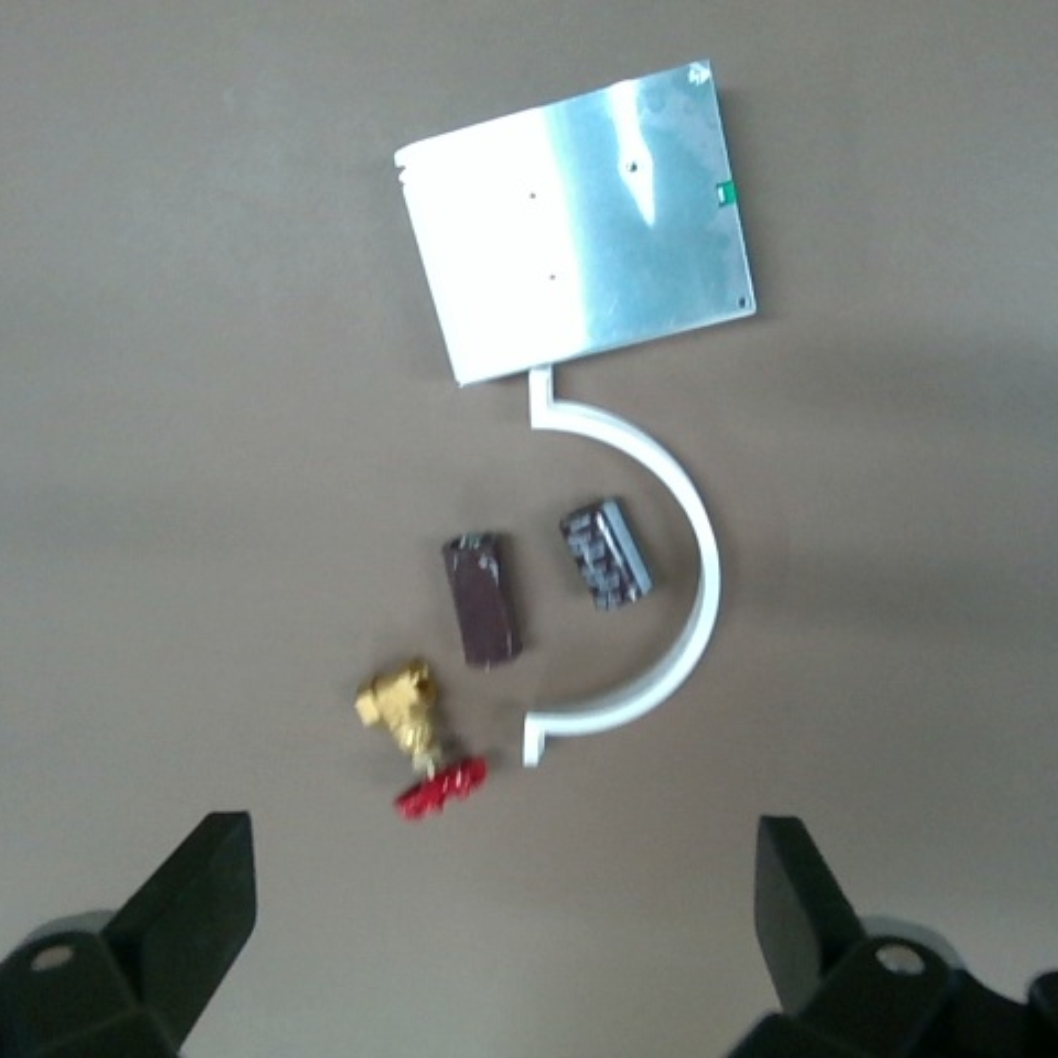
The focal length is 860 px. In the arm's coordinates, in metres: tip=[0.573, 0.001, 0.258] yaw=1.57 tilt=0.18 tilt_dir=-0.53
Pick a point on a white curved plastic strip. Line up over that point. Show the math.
White curved plastic strip: pixel (627, 704)
Spot straight below the gripper: (584, 542)
Offset right in the image: about 0.020 m
Offset up in the image: about -0.082 m
Image right, in the arm's axes = (cos(yaw), sin(yaw)) = (cos(1.57), sin(1.57)) = (0.001, 1.000)
Image up, in the arm's axes = (-sin(yaw), cos(yaw)) = (-1.000, 0.001)
Move = offset right * image right + offset up * image up = 0.020 * (0.001, 1.000) + (-0.082) * (-1.000, 0.001) = (0.082, 0.020) m
New position = tip + move = (0.573, 0.001) + (0.082, 0.020) = (0.655, 0.021) m
Length of the move = sqrt(0.082^2 + 0.020^2) = 0.084 m
Already lined up (within 0.02 m)? 0.084 >= 0.02, so no
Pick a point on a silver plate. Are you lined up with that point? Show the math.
Silver plate: pixel (578, 221)
Spot straight below the gripper: (584, 542)
Offset right in the image: about 0.001 m
Offset up in the image: about 0.142 m
Image right, in the arm's axes = (cos(yaw), sin(yaw)) = (cos(1.57), sin(1.57)) = (0.001, 1.000)
Image up, in the arm's axes = (-sin(yaw), cos(yaw)) = (-1.000, 0.001)
Move = offset right * image right + offset up * image up = 0.001 * (0.001, 1.000) + 0.142 * (-1.000, 0.001) = (-0.142, 0.001) m
New position = tip + move = (0.573, 0.001) + (-0.142, 0.001) = (0.431, 0.002) m
Length of the move = sqrt((-0.142)^2 + 0.001^2) = 0.142 m
Lined up (within 0.02 m)? 0.142 >= 0.02, so no
